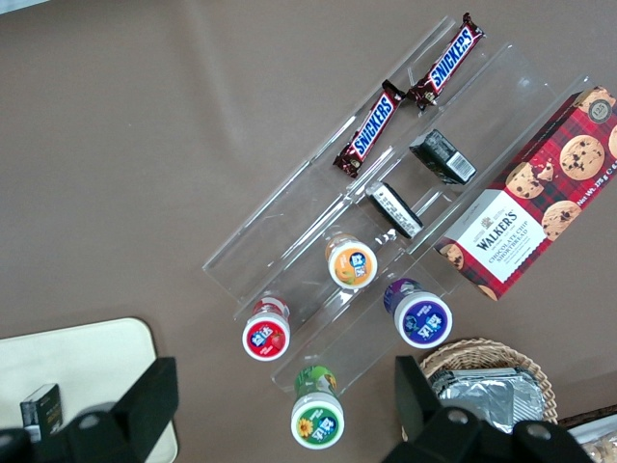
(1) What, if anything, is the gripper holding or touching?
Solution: The gripper doesn't appear to be holding anything.
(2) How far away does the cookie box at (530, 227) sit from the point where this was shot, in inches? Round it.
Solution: 16 inches.
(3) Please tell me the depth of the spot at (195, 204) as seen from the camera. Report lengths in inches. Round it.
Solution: 22 inches.
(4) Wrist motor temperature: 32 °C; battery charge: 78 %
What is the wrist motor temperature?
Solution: 32 °C
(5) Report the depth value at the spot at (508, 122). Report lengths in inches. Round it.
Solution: 22 inches.
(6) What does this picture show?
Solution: A clear divided tray on a brownish-grey table holds wrapped bars, small dark boxes and small jars, with a red plaid Walkers cookie box, a wicker basket with a silver foil package and a white board nearby, and black gripper parts at the bottom edge.
